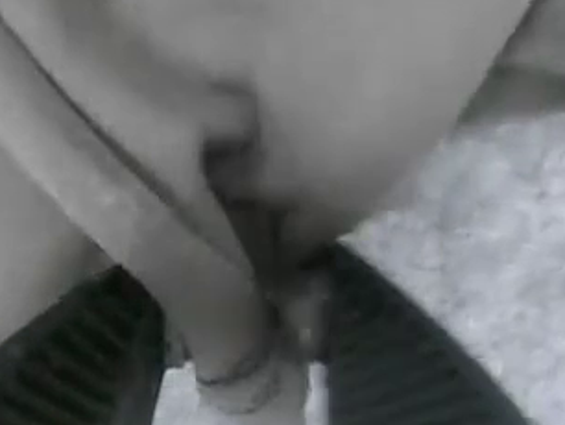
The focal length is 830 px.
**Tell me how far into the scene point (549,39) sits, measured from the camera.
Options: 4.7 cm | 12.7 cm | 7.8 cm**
12.7 cm

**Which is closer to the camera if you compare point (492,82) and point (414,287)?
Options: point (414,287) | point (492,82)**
point (492,82)

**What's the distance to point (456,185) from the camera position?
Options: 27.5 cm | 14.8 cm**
14.8 cm

